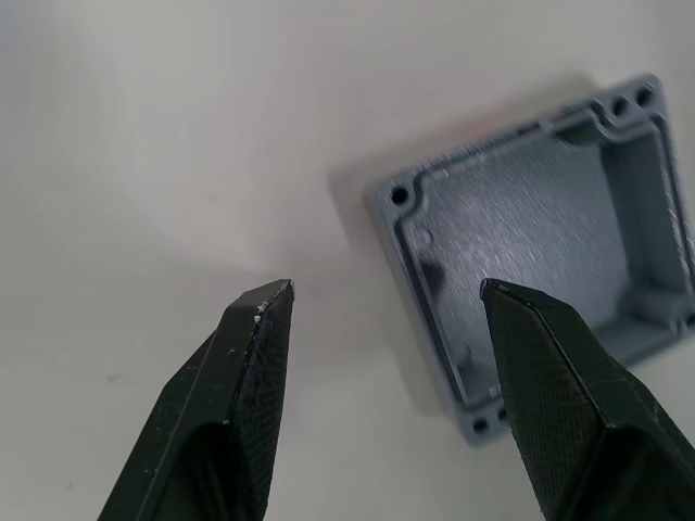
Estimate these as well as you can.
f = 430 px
Estimate depth: the point at <431, 125>. Answer: about 10.4 cm
Could you work out the distance between the point at <431, 125> and the point at <566, 70>? Answer: about 3.9 cm
In three-dimensional space, how far apart are the point at <554, 204> and the point at <605, 163>? Answer: about 1.9 cm
